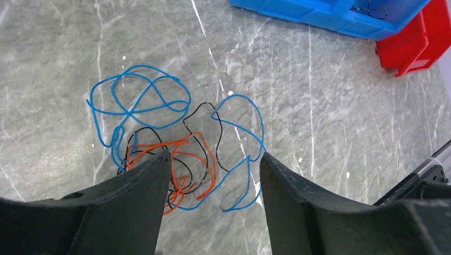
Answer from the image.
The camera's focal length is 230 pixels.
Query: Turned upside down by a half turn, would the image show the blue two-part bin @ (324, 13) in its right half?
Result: no
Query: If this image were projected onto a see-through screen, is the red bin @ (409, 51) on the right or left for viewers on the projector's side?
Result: right
